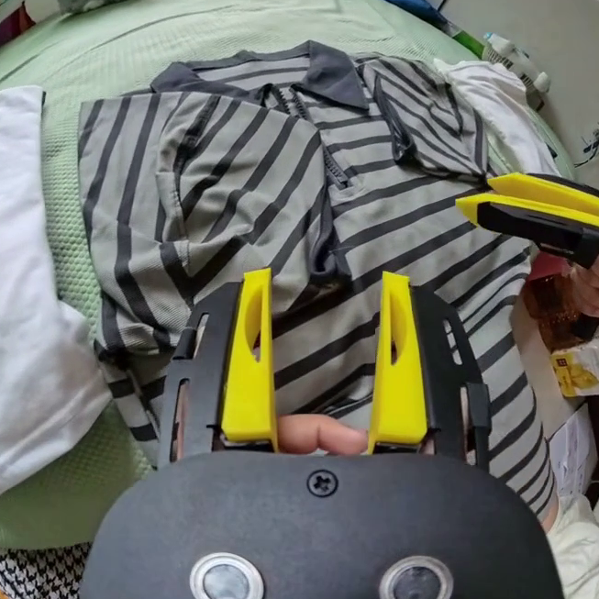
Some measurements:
**Question:** Is pixel (x=403, y=269) less than 60 centimetres out from the lens?
**Answer:** Yes

**Question:** Tell me the distance from the camera to pixel (x=147, y=106). A rough figure will do. Don't use digits.
**Answer:** Twenty-four centimetres

**Question:** State how much farther from the camera pixel (x=329, y=149) is than pixel (x=280, y=352). A rough figure will do. Don't use digits.
**Answer:** Six centimetres

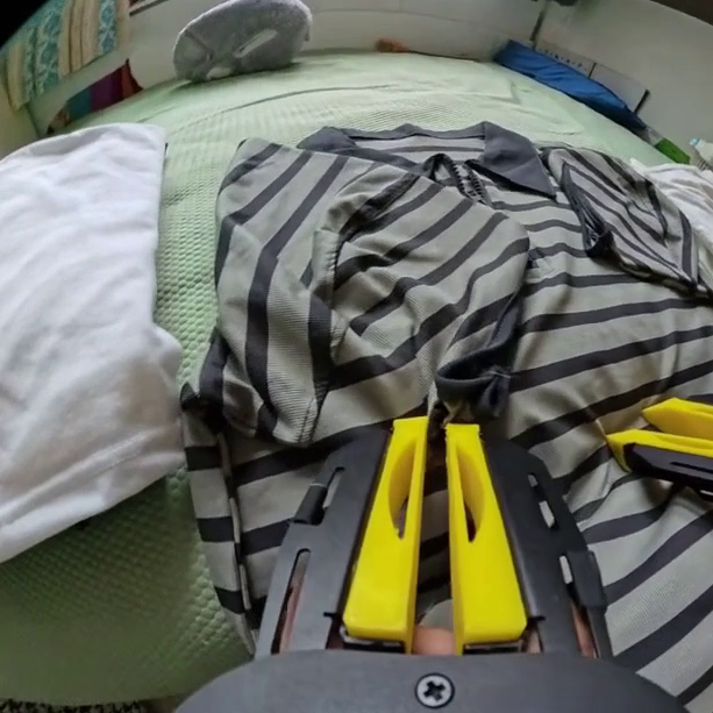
**Question:** Is pixel (x=358, y=575) less than 2.6 centimetres out from the lens?
**Answer:** No

**Question:** Tell me the distance from the camera to pixel (x=557, y=178). A rough figure will do. Don't use digits.
**Answer:** Thirty-five centimetres

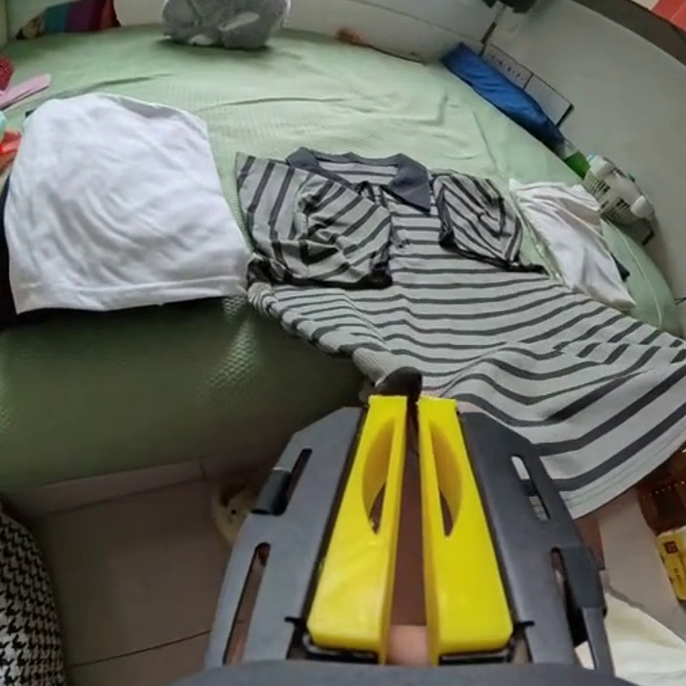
**Question:** Is pixel (x=223, y=115) less than 200 centimetres out from the lens?
**Answer:** Yes

**Question:** Tell me the distance from the camera to pixel (x=180, y=353). A rough figure will do. Don't use digits.
**Answer:** Forty-nine centimetres

